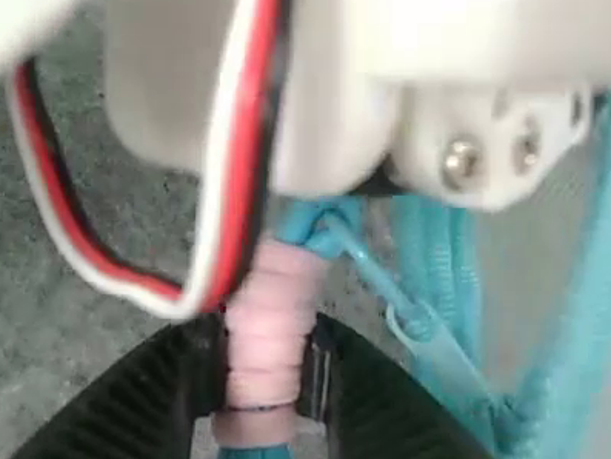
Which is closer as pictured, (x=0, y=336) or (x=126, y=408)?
(x=126, y=408)

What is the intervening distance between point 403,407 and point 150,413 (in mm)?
37

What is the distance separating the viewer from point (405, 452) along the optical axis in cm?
9.4

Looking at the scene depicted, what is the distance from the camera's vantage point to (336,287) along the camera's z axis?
208mm

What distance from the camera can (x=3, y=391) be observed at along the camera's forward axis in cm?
19.8

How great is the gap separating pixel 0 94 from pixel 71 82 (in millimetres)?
19

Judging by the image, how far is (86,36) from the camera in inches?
7.62

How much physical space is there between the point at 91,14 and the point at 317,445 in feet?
0.463

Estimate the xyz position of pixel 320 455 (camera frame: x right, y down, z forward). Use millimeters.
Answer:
(5, 68, 211)

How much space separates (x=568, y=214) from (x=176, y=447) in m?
0.160

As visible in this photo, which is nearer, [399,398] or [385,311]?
[399,398]

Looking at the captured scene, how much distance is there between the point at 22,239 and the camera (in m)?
0.195

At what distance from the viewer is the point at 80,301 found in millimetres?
199

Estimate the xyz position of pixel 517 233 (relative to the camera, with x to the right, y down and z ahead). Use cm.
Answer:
(6.5, 0.1, 21.1)

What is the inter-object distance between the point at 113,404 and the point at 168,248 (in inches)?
4.05

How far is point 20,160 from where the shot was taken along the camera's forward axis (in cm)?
19.3

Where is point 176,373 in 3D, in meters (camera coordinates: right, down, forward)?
(-0.020, 0.023, 0.110)

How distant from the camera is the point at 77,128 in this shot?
0.195 meters

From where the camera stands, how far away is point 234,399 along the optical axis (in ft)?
0.399
